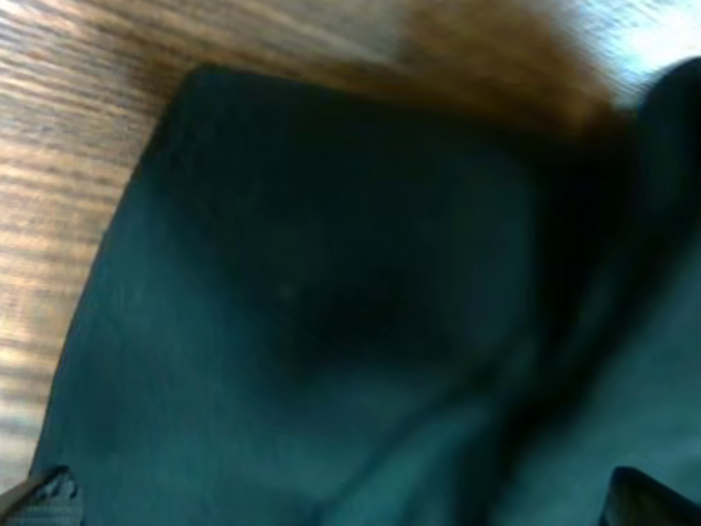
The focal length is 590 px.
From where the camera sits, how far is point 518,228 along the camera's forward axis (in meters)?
0.102

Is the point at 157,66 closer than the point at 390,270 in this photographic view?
Yes

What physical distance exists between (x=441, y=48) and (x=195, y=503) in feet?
0.312

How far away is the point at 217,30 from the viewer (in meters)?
0.079

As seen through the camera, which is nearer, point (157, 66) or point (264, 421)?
point (157, 66)

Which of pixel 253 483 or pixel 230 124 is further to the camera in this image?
pixel 253 483

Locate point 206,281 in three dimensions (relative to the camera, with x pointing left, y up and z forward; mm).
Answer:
(23, -3, 94)

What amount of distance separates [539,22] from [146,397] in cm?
9.0

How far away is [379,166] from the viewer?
92 millimetres

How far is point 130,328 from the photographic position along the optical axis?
0.095m

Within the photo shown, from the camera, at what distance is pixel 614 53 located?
0.102 metres

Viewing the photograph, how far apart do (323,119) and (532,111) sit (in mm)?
39

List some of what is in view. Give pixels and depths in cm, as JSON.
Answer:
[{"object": "dark shirt", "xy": [365, 323], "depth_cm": 10.4}]

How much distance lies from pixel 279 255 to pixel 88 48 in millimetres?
39

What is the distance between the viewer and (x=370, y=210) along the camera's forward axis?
94mm

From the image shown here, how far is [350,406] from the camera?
0.112 m

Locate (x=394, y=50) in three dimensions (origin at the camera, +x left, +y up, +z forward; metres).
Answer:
(-0.006, 0.032, 0.089)

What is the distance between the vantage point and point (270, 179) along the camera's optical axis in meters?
0.088
